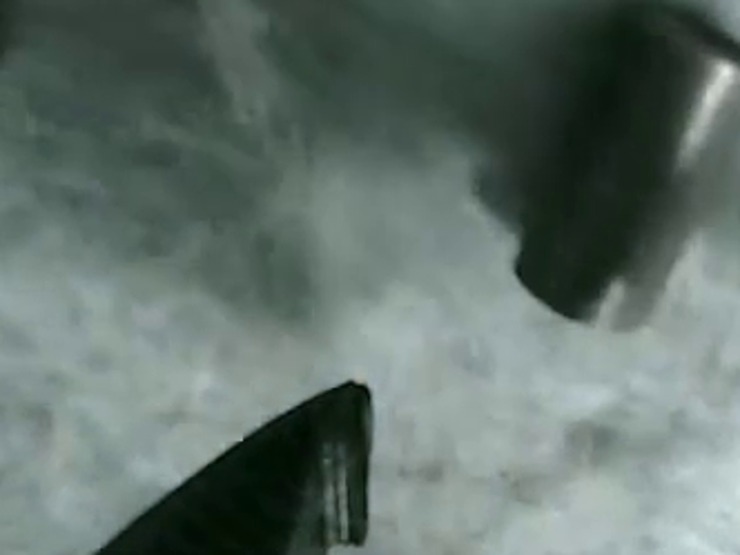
(1) Pixel column 157, row 273 is how far from the camera in meters? Leave out the unit.
Solution: 0.136
(2) What is the distance between the camera and pixel column 170, row 1 in meters? Leave out the unit.
Solution: 0.119
(3) Please report the distance between the lens and pixel column 306, row 406. [meters] Leave out the unit.
Solution: 0.116
(4) Which sits in front relative to the camera, pixel column 435, row 310 or pixel column 631, row 36?
Solution: pixel column 631, row 36
(5) Quick one: depth of pixel column 295, row 139 in meters? Leave out the unit.
Solution: 0.126
(6) What depth would a depth sensor at the camera report for pixel column 163, row 226 in meters? Leave out the unit.
Solution: 0.133
(7) Taking depth into account, what's the distance between pixel column 170, row 1 and pixel column 295, row 139 in meters? Leave out the unit.
Solution: 0.022
(8) Give an estimate of the distance between pixel column 157, row 273 and pixel column 435, row 310. [meters] Leave out the unit.
Solution: 0.037
